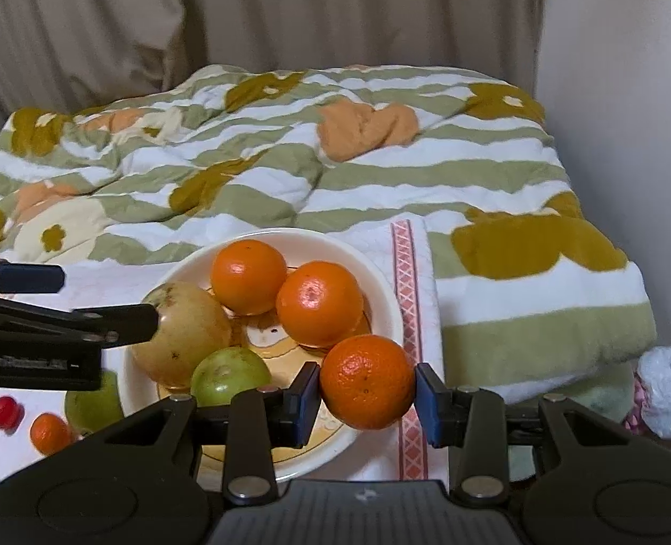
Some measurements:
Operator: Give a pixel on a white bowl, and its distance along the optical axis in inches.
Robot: 389,306, 10.1 inches
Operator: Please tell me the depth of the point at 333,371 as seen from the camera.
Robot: 5.2 inches
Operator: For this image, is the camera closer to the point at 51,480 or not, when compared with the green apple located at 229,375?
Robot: yes
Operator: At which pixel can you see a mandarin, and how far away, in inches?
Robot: 367,382, 5.0 inches
